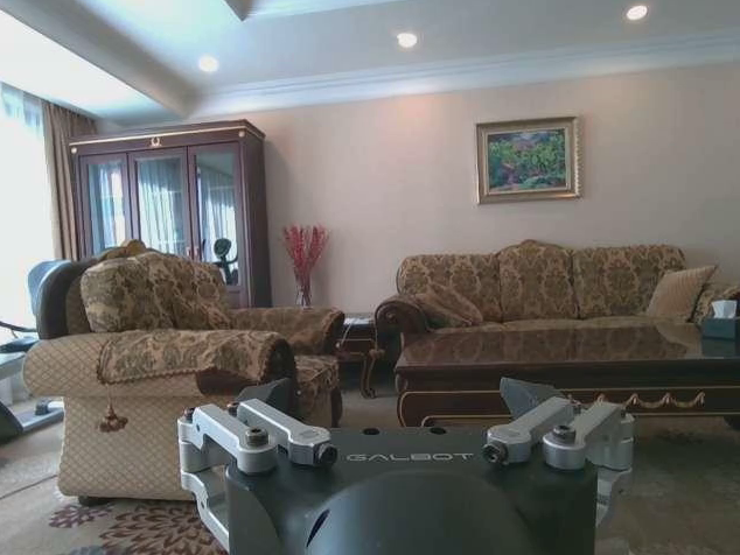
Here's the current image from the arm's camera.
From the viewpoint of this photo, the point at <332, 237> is 3.85 m away.
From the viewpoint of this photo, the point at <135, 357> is 1.52 m away.
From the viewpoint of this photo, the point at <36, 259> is 3.47 m away.
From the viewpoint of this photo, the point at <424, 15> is 2.99 m away.
